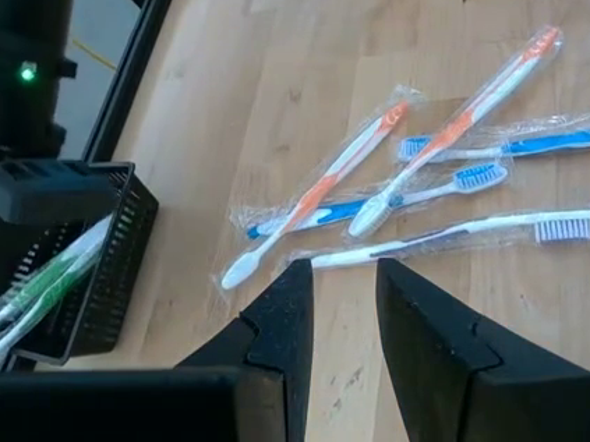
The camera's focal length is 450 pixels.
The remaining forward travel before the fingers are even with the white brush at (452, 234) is 157 mm.
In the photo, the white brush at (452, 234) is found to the right of the gripper.
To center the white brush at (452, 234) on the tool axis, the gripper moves 84 mm to the right and 62 mm down.
